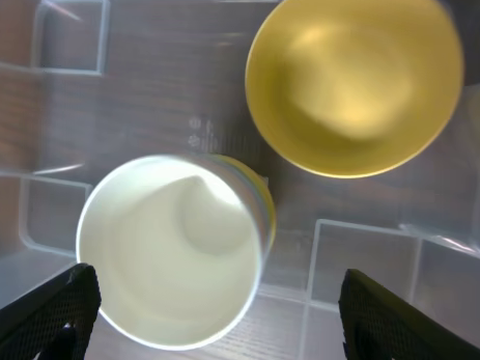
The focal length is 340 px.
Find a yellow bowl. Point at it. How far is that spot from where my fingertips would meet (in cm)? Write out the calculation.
Where the fingertips would meet: pixel (214, 295), depth ≈ 9.5 cm
Yellow bowl: pixel (355, 70), depth ≈ 23.2 cm
Forward = object depth - fingertip depth = 23.2 - 9.5 = 13.7 cm
Right of the fingertips ≈ 9.7 cm
Down from the fingertips ≈ -10.5 cm
Distance = sqrt(forward^2 + right^2 + down^2) = sqrt(13.7^2 + 9.7^2 + (-10.5)^2) = 19.8 cm
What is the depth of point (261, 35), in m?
0.207
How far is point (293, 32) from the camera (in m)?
0.224
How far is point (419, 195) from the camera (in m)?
0.250
